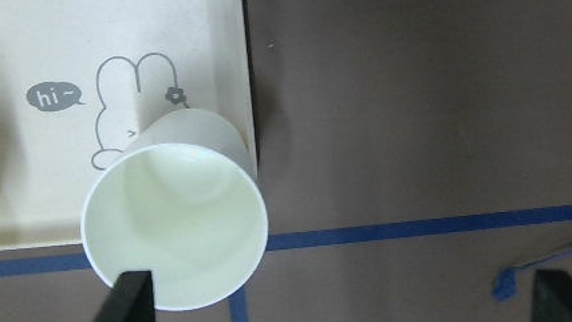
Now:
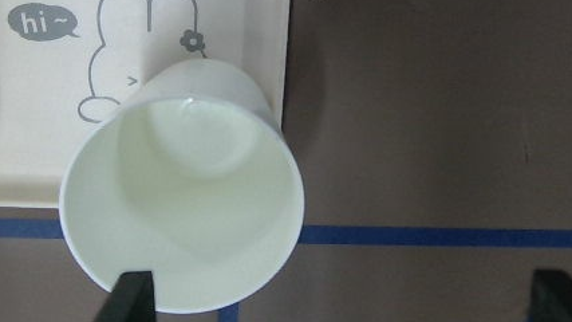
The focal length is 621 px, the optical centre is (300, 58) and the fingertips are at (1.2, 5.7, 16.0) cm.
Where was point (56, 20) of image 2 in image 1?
[65, 93]
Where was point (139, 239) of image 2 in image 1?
[149, 257]
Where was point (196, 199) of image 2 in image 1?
[194, 221]
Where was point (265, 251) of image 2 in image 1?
[246, 256]
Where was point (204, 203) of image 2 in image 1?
[200, 224]
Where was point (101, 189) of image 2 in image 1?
[112, 222]
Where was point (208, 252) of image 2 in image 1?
[203, 262]
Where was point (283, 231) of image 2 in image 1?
[257, 239]
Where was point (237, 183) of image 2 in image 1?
[227, 205]
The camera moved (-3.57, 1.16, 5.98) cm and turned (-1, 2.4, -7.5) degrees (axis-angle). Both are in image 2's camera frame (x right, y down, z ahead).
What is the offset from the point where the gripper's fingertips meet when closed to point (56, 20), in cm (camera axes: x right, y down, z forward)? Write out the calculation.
Same point in image 1: (65, 93)
Lens distortion: small
With the camera's turn undone = (65, 93) rotated by (1, -2.4, 7.5) degrees = (33, 49)
Parallax in y = 49 - 20 = 29 px
Pixels from centre = 49 - 58 = -9 px
Depth = (focal length * move down - pixels from centre * move ahead) / parallax = (621 * 1.16 - (-9) * 5.98) / 29 = (720.36 - (-53.82)) / 29 = 774.18 / 29 = 26.7 cm
Right of the camera = (x - centre x) * depth / focal length = (56 - 300) * 26.7 / 621 = -10.5 cm
Down from the camera = (y - centre y) * depth / focal length = (20 - 58) * 26.7 / 621 = -1.6 cm
From the fingertips = (right, down, depth) - fingertips = (-10.5, -1.6, 26.7) - (1.2, 5.7, 16.0) = (-11.7, -7.3, 10.7) cm
Would the fingertips close on that exact spot? no
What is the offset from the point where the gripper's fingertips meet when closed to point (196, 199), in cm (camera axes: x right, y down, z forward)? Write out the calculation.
Same point in image 1: (194, 221)
Lens distortion: small
With the camera's turn undone = (194, 221) rotated by (1, -2.4, 7.5) degrees = (148, 194)
Parallax in x = 148 - 196 = -48 px
Pixels from centre = 148 - 300 = -152 px
Depth = (focal length * move right - pixels from centre * move ahead) / parallax = (621 * (-3.57) - (-152) * 5.98) / (-48) = (-2216.97 - (-908.96)) / (-48) = -1308.01 / (-48) = 27.3 cm
Right of the camera = (x - centre x) * depth / focal length = (196 - 300) * 27.3 / 621 = -4.6 cm
Down from the camera = (y - centre y) * depth / focal length = (199 - 58) * 27.3 / 621 = 6.2 cm
From the fingertips = (right, down, depth) - fingertips = (-4.6, 6.2, 27.3) - (1.2, 5.7, 16.0) = (-5.8, 0.5, 11.3) cm
Would the fingertips close on that exact spot? no
